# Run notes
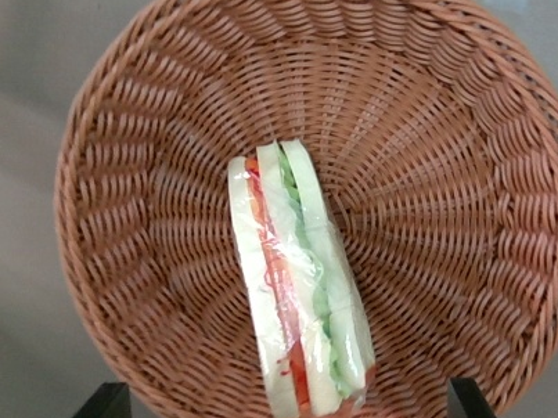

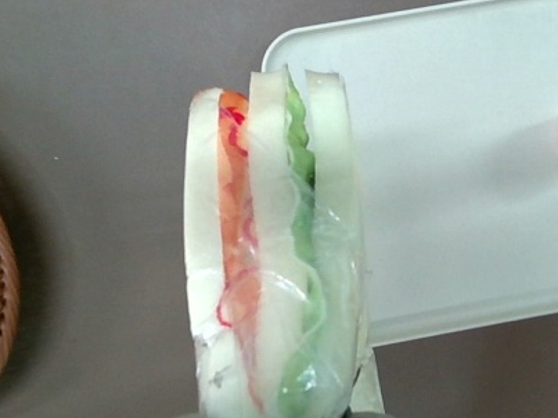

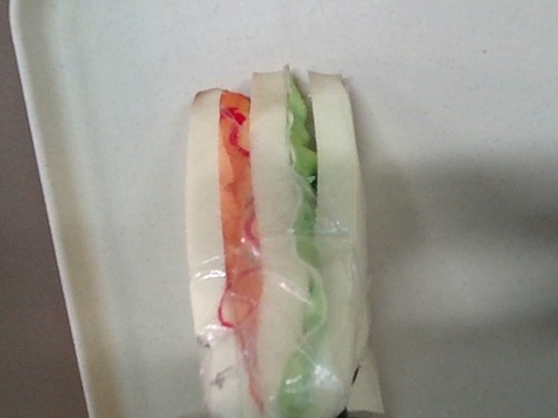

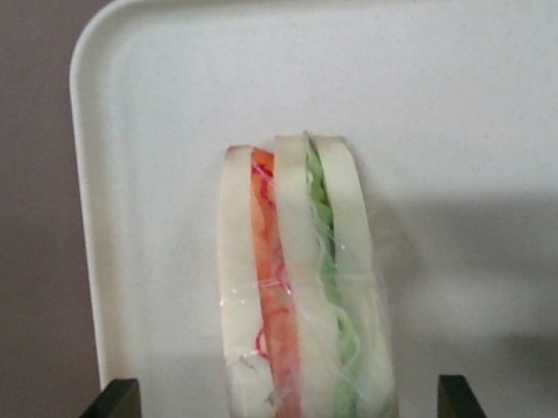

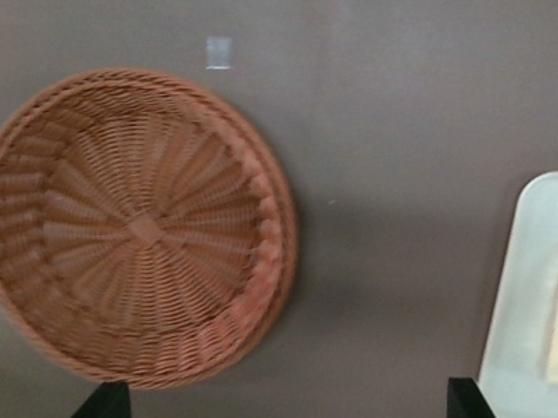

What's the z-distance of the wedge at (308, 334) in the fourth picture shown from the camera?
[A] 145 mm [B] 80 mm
[A]
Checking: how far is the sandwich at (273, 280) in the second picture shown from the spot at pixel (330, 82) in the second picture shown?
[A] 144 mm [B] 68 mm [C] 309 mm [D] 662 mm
[B]
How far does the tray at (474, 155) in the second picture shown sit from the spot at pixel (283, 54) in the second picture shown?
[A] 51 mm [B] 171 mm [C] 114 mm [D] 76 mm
[B]
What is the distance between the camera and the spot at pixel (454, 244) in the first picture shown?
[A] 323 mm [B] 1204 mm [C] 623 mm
[A]
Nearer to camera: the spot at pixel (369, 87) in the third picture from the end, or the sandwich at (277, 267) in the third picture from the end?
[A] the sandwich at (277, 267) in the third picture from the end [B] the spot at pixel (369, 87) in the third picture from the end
[A]
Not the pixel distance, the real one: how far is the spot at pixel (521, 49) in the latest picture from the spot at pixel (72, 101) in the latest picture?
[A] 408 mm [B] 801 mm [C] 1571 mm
[A]
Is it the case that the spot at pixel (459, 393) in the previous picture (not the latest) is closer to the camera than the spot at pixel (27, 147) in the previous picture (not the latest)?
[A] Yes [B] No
[A]
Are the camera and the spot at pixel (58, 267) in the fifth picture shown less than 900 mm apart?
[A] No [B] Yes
[B]
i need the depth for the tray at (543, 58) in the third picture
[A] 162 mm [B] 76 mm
[A]
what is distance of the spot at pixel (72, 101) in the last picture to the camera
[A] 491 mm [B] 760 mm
[A]
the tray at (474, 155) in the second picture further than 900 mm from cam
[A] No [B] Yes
[A]
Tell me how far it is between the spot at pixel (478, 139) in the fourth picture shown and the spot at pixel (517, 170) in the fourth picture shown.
19 mm.
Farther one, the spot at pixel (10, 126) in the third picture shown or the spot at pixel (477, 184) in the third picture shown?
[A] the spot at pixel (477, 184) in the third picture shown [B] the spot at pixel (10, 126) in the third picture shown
[B]
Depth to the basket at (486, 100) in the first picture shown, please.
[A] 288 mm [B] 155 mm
[A]
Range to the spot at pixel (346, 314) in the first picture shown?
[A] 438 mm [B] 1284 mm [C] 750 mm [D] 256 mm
[D]
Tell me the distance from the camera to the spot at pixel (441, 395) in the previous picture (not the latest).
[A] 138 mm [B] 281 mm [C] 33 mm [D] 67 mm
[A]
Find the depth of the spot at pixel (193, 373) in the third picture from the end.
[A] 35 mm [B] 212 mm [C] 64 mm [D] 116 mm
[B]
